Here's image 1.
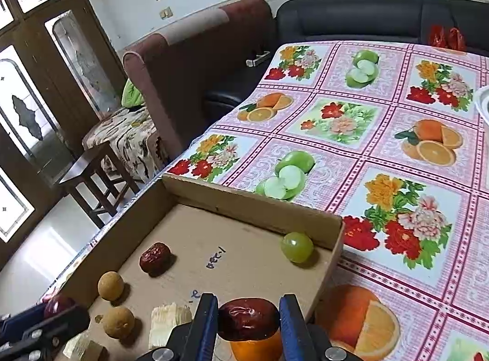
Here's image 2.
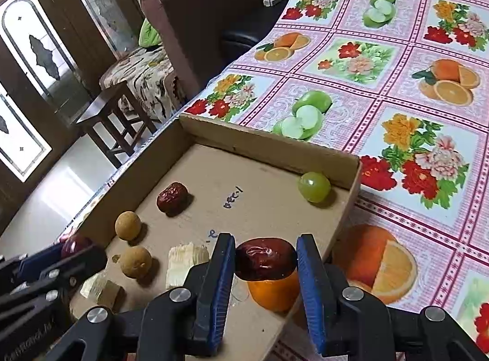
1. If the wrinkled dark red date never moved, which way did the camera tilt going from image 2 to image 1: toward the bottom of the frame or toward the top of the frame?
toward the top of the frame
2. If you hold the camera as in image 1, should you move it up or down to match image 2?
down
